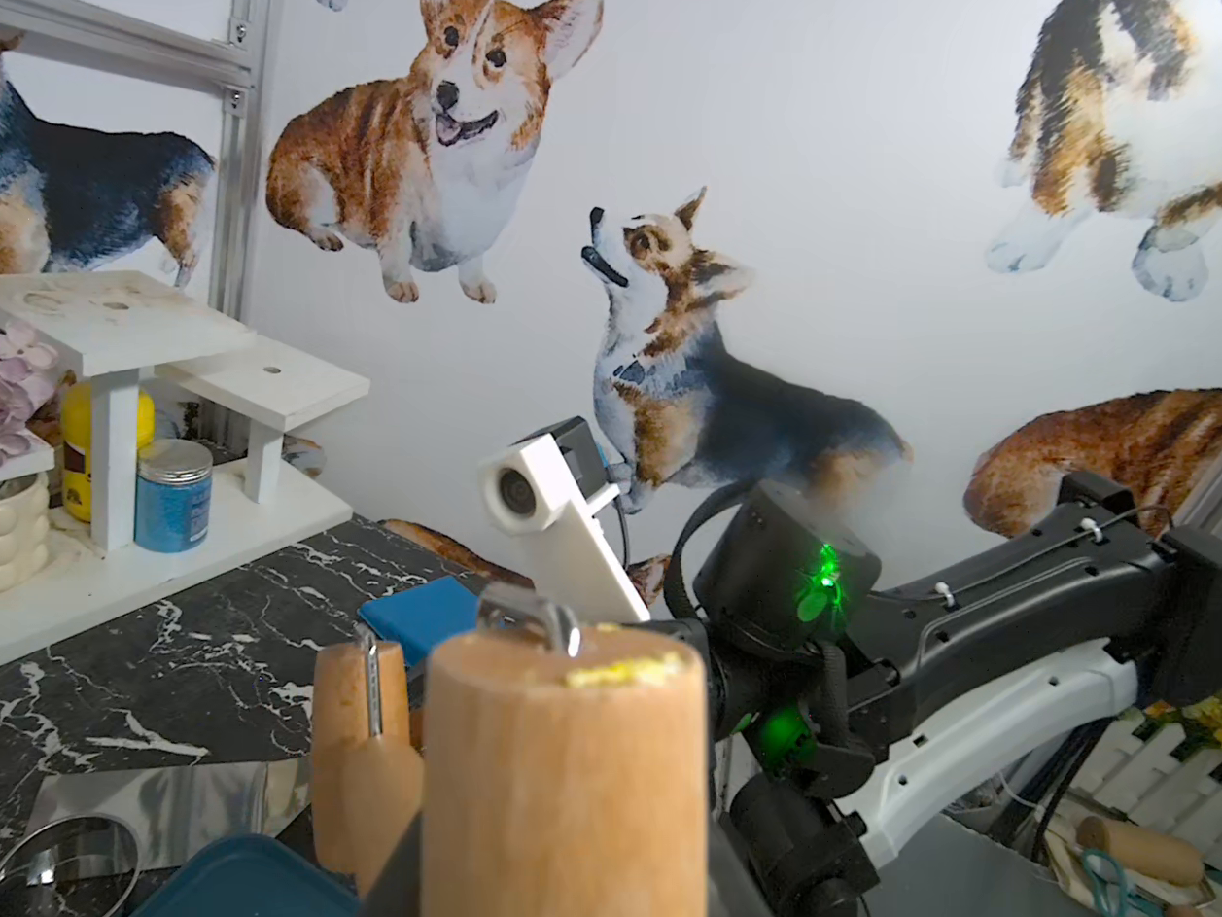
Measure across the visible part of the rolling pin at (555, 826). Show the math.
Physical size ≈ 3.1 cm
Opposite edges: (422, 825), (707, 829)
Size in the image = √((707 - 422)² + (829 - 825)²) = 285 px
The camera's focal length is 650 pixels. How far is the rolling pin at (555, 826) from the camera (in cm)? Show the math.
Distance = focal length × physical size / size in the image = 650 × 3.1 / 285 = 7.1 cm
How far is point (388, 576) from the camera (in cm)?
72.0
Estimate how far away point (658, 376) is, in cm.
69.2
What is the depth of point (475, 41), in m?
0.66
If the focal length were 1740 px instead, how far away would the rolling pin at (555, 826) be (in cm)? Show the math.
Distance = focal length × physical size / size in the image = 1740 × 3.1 / 285 = 18.9 cm
